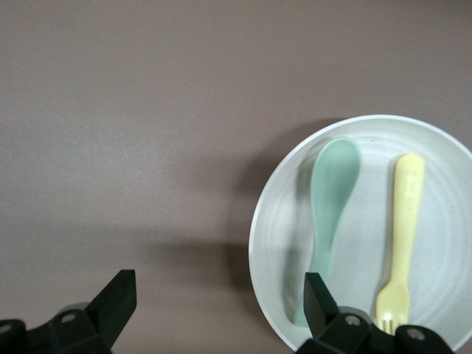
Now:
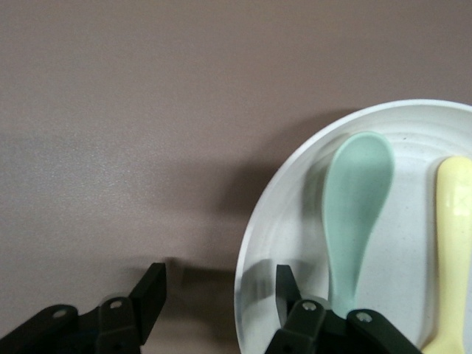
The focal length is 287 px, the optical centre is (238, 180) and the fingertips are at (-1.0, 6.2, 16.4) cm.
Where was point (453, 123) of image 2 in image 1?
[406, 131]
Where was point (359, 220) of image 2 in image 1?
[336, 200]
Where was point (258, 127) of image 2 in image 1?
[266, 131]
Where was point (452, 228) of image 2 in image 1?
[403, 206]
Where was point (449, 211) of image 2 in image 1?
[402, 194]
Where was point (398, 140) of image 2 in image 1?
[367, 142]
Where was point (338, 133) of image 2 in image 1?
[322, 137]
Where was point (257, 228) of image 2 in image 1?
[263, 205]
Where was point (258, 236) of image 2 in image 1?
[264, 209]
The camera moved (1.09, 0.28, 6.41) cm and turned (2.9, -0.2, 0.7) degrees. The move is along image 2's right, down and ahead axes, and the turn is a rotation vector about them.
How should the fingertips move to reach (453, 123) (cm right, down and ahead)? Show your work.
Match in image 1: (406, 131)
Lens distortion: small
With the camera's turn undone = (406, 131) rotated by (-2.9, 0.2, -0.7) degrees = (406, 144)
Shift in x = 406 - 453 = -47 px
Pixels from centre = 406 - 238 = 168 px
Depth = (focal length * move right - pixels from centre * move ahead) / shift = (287 * 1.09 - 168 * 6.41) / (-47) = (312.83 - 1076.88) / (-47) = -764.05 / (-47) = 16.3 cm
Right of the camera ≈ 12.4 cm
Down from the camera ≈ -3.3 cm
Offset = (right, down, depth) - fingertips = (12.4, -3.3, 16.3) - (-1.0, 6.2, 16.4) = (13.4, -9.5, -0.1) cm
Between the fingers? no
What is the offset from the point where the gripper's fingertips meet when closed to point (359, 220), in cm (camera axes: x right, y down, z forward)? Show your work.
Match in image 1: (336, 200)
Lens distortion: small
With the camera's turn undone = (336, 200) rotated by (-2.9, 0.2, -0.7) degrees = (338, 213)
Shift in x = 338 - 359 = -21 px
Pixels from centre = 338 - 238 = 100 px
Depth = (focal length * move right - pixels from centre * move ahead) / shift = (287 * 1.09 - 100 * 6.41) / (-21) = (312.83 - 641) / (-21) = -328.17 / (-21) = 15.6 cm
Right of the camera = (x - centre x) * depth / focal length = (359 - 238) * 15.6 / 287 = 6.6 cm
Down from the camera = (y - centre y) * depth / focal length = (220 - 180) * 15.6 / 287 = 2.2 cm
Offset = (right, down, depth) - fingertips = (6.6, 2.2, 15.6) - (-1.0, 6.2, 16.4) = (7.6, -4.0, -0.8) cm
Between the fingers? no
